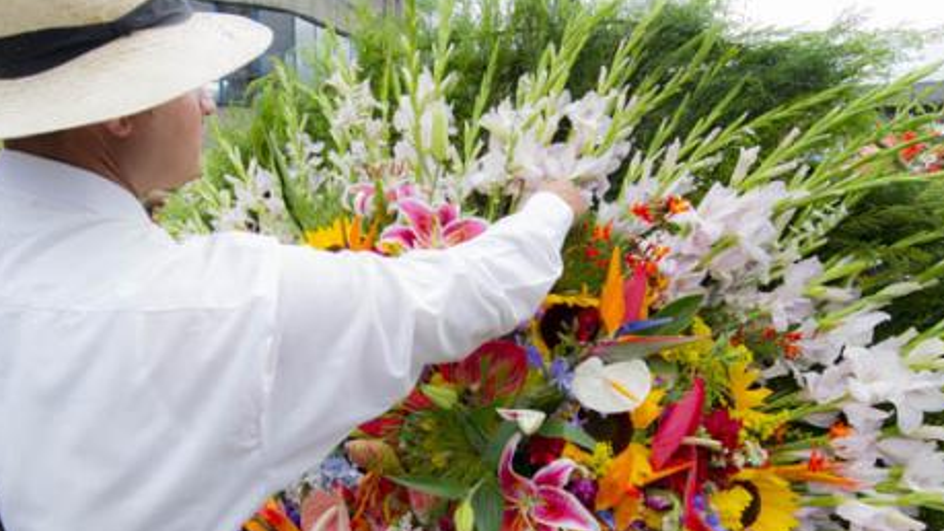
Say the depth of the straw hat located at (66, 13). 91 cm.
